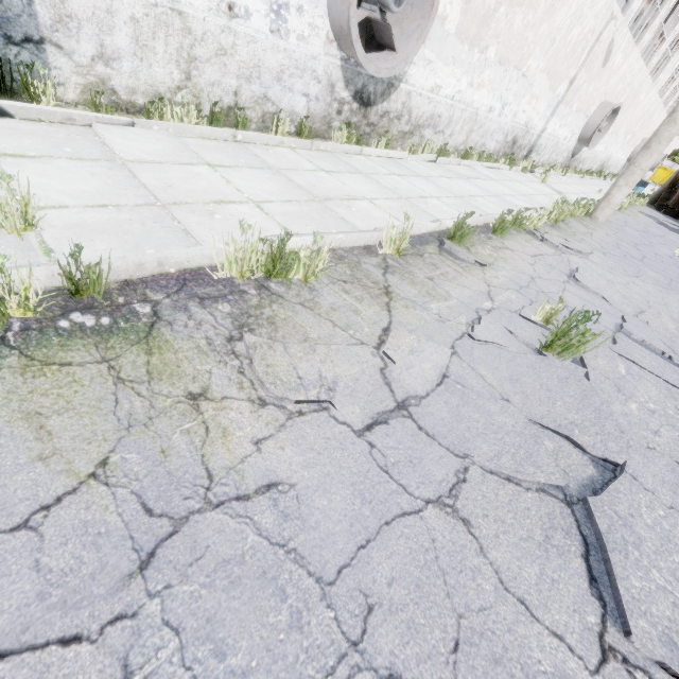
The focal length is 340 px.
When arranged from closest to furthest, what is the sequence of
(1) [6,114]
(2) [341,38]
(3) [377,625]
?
(3) [377,625]
(1) [6,114]
(2) [341,38]

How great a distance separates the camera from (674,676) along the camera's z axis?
56.1 inches

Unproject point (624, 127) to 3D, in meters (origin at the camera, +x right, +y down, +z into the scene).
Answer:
(18.88, -14.03, 22.50)

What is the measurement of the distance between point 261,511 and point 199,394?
2.32 ft

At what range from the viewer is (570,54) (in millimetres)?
11805

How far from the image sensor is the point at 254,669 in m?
1.13

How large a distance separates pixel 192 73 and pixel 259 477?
19.5 feet

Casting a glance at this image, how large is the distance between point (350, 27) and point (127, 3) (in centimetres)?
315

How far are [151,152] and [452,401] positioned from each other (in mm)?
4299

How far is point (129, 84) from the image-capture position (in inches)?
181

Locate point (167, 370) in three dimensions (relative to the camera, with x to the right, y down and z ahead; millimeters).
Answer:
(-954, 173, 1878)

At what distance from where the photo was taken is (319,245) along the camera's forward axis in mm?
3455

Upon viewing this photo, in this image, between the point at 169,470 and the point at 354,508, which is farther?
the point at 354,508

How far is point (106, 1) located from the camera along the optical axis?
3.98 meters

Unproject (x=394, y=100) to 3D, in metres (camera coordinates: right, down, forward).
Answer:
(1.26, -5.53, 7.85)

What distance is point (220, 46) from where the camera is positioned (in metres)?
4.99

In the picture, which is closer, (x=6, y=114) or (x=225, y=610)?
(x=225, y=610)

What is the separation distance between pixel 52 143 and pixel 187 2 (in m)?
2.78

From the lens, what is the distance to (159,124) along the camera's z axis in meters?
4.50

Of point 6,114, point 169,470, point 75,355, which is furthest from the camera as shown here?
point 6,114

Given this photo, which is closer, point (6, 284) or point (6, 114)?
point (6, 284)

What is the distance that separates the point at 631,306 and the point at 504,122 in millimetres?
9738

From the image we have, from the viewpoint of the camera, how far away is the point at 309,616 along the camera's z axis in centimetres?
127
